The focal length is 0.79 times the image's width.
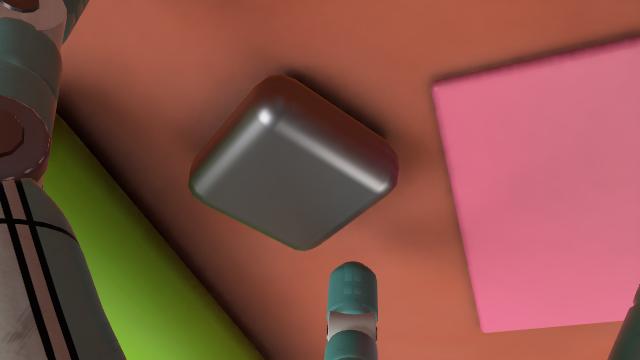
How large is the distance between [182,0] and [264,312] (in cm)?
15.2

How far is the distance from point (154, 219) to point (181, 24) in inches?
3.35

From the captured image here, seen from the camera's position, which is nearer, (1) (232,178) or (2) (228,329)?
(1) (232,178)

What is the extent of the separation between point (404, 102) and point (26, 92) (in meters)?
0.099

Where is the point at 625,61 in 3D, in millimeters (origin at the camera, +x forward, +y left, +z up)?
(126, -76, 29)

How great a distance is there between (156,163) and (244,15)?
6.5 centimetres

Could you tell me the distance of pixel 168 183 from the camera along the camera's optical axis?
0.175m

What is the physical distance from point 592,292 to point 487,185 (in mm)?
79

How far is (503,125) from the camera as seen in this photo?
14.2 cm

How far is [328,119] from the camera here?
0.134 metres

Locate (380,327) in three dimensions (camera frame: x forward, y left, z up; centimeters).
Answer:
(23.8, -2.8, -6.9)

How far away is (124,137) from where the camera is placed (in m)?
0.161

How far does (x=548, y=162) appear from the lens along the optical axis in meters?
0.151

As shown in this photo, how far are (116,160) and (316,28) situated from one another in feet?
0.275

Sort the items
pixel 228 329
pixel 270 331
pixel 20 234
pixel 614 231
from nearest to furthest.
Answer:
pixel 20 234 < pixel 614 231 < pixel 228 329 < pixel 270 331

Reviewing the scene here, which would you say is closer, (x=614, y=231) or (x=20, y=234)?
(x=20, y=234)

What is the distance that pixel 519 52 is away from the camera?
0.427 ft

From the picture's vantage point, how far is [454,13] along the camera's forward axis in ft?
0.406

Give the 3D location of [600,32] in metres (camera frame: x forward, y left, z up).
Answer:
(0.125, -0.069, 0.036)

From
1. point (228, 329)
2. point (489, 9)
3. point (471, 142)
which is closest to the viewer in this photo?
point (489, 9)

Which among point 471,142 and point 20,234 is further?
point 471,142

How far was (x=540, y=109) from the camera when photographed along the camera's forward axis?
0.138 metres

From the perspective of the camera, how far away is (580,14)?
0.122m
